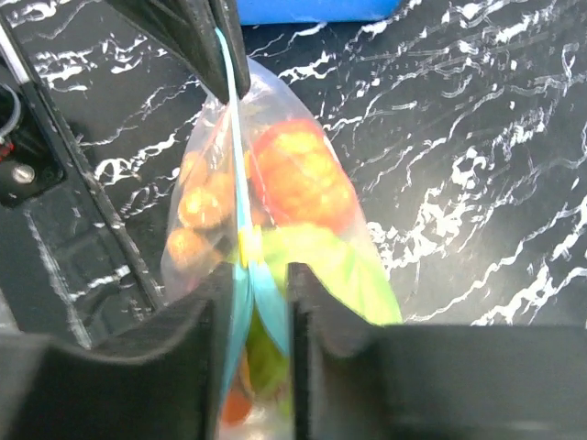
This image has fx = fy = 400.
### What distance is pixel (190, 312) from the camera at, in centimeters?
That's 9.7 cm.

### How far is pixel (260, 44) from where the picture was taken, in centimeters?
It's 43.7 cm away.

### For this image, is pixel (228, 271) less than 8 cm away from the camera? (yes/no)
No

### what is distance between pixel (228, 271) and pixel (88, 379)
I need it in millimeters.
Estimated: 95 mm.

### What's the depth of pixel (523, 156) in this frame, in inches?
Maybe 16.3 in.

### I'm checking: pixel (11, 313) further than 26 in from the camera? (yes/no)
No

